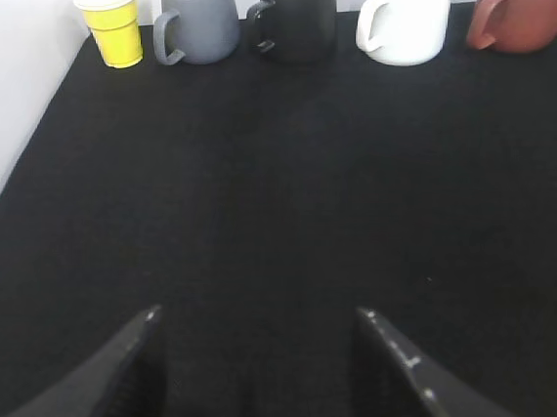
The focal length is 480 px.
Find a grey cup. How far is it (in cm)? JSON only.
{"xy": [197, 25], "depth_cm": 52.7}
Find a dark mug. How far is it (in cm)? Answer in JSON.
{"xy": [290, 27], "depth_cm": 51.7}
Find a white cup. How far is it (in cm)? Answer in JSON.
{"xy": [402, 29], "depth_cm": 49.7}
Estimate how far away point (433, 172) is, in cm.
39.8
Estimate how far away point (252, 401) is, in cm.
27.9
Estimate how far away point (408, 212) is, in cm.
36.9
